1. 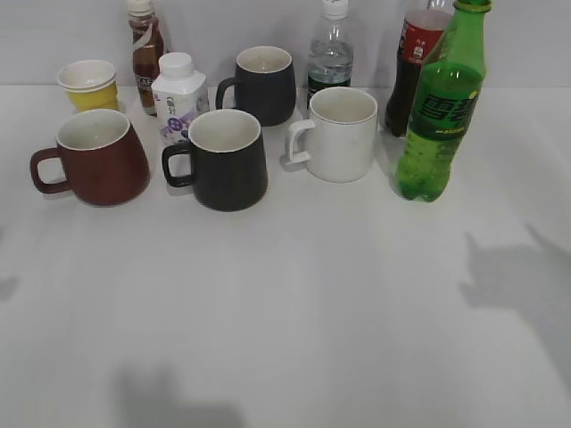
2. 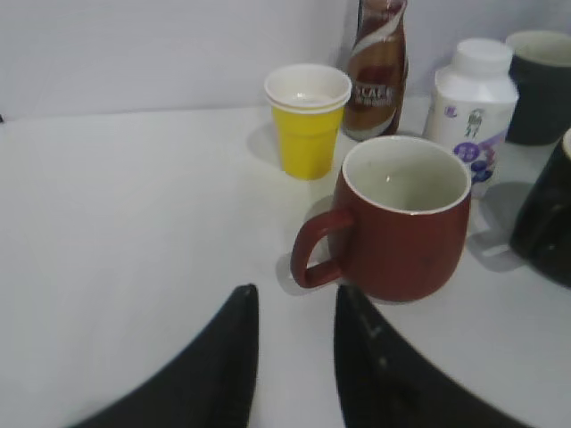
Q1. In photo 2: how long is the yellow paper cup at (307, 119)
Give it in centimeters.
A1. It comes to about 9.8 centimeters.

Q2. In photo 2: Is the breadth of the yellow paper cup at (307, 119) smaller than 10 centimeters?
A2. yes

